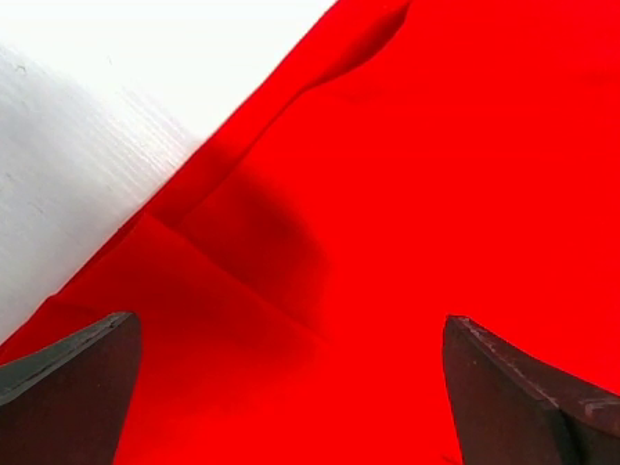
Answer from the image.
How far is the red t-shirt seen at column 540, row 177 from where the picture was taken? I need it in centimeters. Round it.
23 cm

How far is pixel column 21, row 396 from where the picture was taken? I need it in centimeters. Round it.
9 cm

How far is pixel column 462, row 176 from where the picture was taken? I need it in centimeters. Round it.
22 cm

